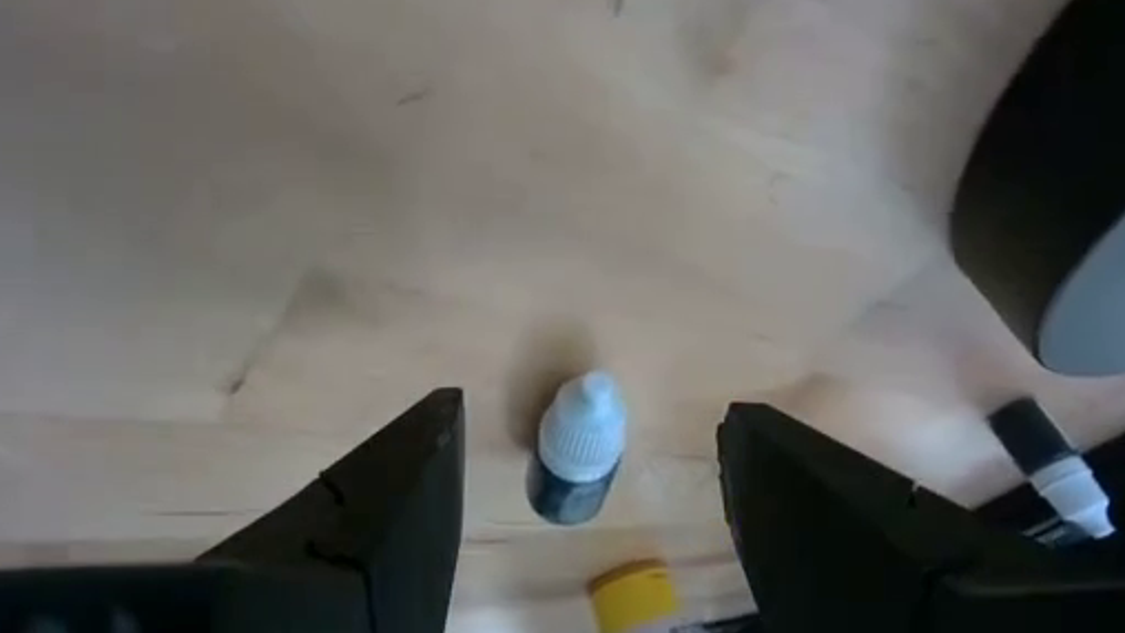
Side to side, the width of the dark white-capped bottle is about 0.02 m.
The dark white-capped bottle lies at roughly 0.14 m from the camera.
